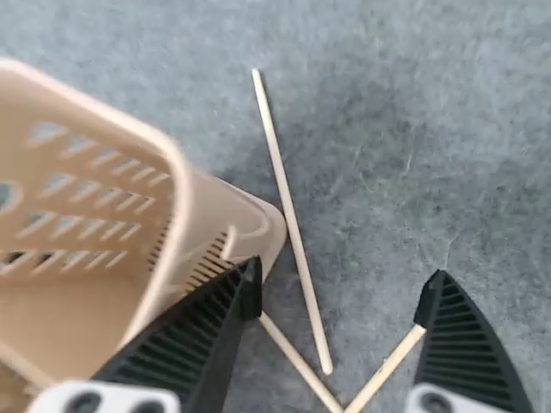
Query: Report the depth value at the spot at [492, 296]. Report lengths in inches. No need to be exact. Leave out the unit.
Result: 8
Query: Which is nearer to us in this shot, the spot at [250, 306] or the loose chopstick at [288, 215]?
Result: spot at [250, 306]
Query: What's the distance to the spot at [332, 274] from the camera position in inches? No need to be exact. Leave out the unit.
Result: 9
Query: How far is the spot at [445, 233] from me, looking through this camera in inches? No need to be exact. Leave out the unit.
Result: 8
